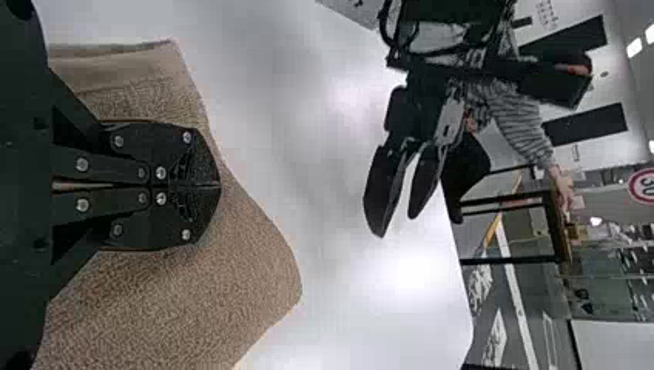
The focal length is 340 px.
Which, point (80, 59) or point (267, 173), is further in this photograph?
point (267, 173)

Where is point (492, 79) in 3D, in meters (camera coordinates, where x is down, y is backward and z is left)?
(-0.093, -0.295, -0.143)

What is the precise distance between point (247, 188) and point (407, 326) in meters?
0.321

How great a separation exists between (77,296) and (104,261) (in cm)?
2.1

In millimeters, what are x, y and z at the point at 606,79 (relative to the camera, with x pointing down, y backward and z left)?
(-2309, -7341, -6083)

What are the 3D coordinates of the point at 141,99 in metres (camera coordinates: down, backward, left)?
(-0.057, -0.224, 0.129)

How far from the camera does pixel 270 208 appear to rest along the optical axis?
0.309 m

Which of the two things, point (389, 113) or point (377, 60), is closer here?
point (389, 113)

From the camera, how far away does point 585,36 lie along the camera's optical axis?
7527 mm

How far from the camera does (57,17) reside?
0.658 ft

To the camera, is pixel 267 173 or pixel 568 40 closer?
pixel 267 173

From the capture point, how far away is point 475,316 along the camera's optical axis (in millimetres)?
3272

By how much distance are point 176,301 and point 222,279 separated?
35mm

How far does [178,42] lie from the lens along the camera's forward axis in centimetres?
26.2

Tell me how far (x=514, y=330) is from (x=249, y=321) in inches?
205.30

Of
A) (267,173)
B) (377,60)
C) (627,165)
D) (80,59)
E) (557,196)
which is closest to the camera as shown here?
(80,59)

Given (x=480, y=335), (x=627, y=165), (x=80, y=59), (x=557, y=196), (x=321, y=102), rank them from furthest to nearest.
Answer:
1. (x=627, y=165)
2. (x=480, y=335)
3. (x=557, y=196)
4. (x=321, y=102)
5. (x=80, y=59)

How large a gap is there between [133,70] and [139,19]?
0.153 feet

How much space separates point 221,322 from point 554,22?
33.322 ft

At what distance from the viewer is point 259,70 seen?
0.330 m

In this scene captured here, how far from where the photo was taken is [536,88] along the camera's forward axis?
0.273 m

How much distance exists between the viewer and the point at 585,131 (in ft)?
25.663

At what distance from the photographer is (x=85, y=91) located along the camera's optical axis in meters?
0.199
